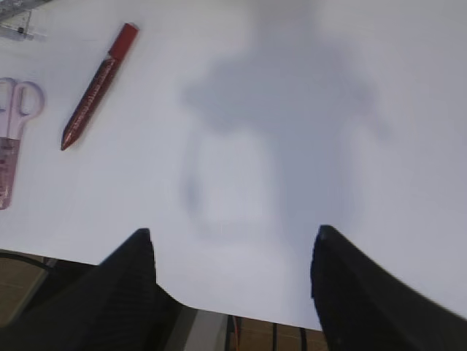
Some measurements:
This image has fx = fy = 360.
Question: Tell me whether the jaws would still fall short of the pink-bladed scissors once pushed 9.4 cm along their axis.
Answer: yes

Question: Tell me whether the pink-bladed scissors sits left of the fingers.
Answer: yes

